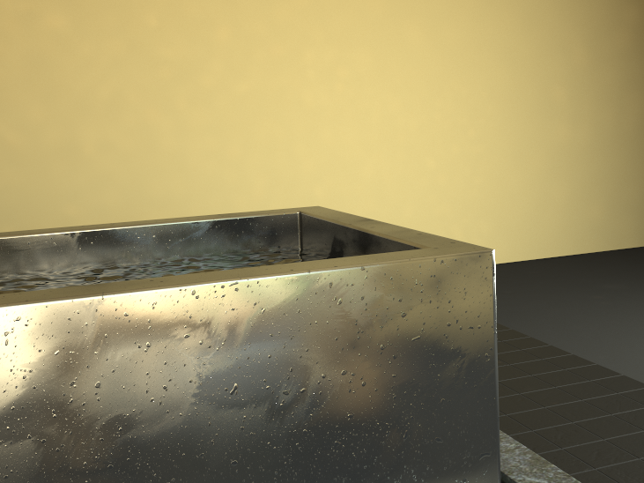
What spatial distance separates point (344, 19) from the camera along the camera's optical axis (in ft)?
15.9

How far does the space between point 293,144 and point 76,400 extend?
12.0ft

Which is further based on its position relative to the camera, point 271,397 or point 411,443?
point 411,443

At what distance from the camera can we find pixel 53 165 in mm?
4400

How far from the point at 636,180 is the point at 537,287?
5.55ft

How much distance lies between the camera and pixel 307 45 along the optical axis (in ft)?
15.7

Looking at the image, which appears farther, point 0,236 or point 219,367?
point 0,236

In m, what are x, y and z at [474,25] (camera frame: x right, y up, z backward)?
(1.02, 1.44, -5.14)

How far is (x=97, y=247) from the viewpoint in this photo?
2210 mm

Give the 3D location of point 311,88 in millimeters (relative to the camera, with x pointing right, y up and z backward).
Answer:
(-66, 951, -4829)

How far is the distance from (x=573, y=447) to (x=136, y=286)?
161 centimetres

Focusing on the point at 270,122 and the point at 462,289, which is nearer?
the point at 462,289

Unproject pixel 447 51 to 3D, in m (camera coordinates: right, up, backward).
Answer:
(0.83, 1.25, -5.10)

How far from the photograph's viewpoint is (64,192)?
14.6 ft

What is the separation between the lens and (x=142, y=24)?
4.46 m

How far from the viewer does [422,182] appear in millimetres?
5153

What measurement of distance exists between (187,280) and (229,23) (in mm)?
3556

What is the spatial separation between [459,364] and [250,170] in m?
3.40

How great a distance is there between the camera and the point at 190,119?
4.61 meters

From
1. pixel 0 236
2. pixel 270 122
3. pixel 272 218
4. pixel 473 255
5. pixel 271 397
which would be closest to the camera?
pixel 271 397

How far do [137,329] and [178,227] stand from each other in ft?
3.28

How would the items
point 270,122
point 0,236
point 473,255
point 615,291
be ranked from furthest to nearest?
point 270,122 → point 615,291 → point 0,236 → point 473,255

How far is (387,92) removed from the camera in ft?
16.4
